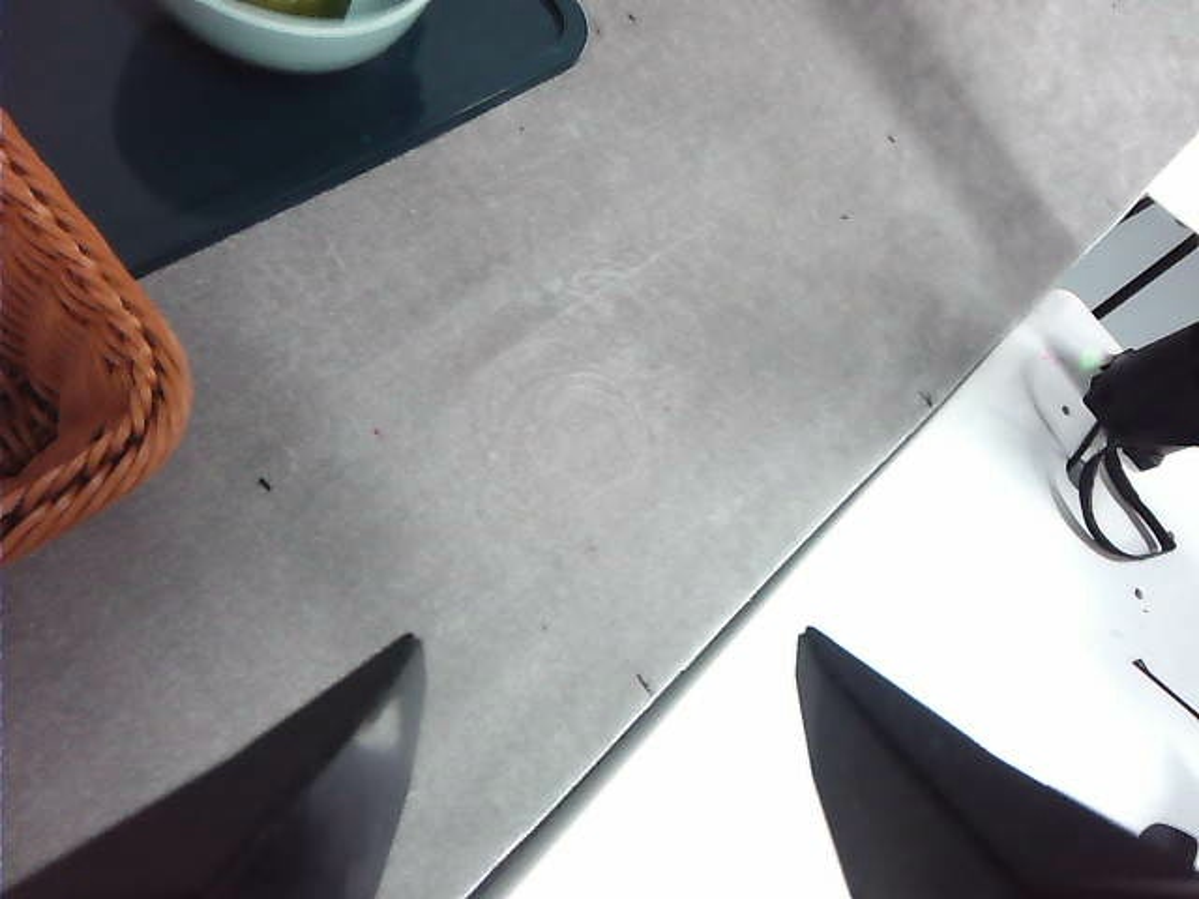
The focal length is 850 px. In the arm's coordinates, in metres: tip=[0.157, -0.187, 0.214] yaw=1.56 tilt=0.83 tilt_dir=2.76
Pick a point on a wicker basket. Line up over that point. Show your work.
Wicker basket: at (94, 364)
Where the gripper would land: (410, 749)
Gap right in the image ≈ -0.107 m
Gap up in the image ≈ 0.100 m
Image right, in the arm's axes = (cos(yaw), sin(yaw)) = (cos(1.56), sin(1.56)) = (0.011, 1.000)
Image up, in the arm's axes = (-sin(yaw), cos(yaw)) = (-1.000, 0.011)
Move = gap right × image right + gap up × image up = -0.107 × (0.011, 1.000) + 0.100 × (-1.000, 0.011) = (-0.101, -0.106) m
Goal = tip + move = (0.157, -0.187) + (-0.101, -0.106) = (0.056, -0.293) m
Distance to move = √((-0.101)² + (-0.106)²) = 0.146 m
Lined up before moving (within 0.02 m)? 0.146 ≥ 0.02, so no
